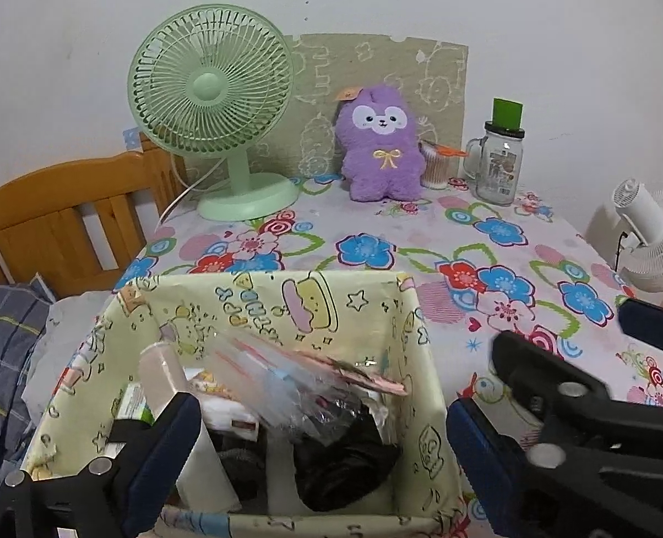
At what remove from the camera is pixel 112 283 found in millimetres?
725

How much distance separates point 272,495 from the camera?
157mm

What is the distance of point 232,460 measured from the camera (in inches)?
6.24

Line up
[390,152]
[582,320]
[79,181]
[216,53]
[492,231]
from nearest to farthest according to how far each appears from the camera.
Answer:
[582,320] < [216,53] < [492,231] < [390,152] < [79,181]

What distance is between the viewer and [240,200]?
507 millimetres

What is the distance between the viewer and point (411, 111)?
23.30 inches

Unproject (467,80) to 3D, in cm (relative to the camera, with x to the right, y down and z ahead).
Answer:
(26.4, -37.4, 55.1)

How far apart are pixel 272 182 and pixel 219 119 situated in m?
0.190

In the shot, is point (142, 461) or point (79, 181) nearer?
point (142, 461)

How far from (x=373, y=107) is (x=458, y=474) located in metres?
0.547

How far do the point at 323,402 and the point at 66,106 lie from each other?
785 mm

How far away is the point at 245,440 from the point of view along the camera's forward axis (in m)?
0.168

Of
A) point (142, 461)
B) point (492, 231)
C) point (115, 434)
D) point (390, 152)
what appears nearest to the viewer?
point (142, 461)

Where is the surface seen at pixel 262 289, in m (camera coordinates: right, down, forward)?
(-0.043, 0.012, 0.211)

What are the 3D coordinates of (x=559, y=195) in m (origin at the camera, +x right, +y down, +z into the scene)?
(0.558, -0.195, 0.685)

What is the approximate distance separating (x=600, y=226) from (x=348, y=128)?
76.2 centimetres

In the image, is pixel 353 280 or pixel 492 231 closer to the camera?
pixel 353 280

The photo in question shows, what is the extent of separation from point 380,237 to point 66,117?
702 millimetres

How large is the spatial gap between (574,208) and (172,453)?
3.095 feet

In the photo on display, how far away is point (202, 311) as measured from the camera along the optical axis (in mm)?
218

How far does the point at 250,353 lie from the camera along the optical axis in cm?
17.2

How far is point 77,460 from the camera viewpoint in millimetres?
119

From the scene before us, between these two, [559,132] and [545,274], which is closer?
[545,274]
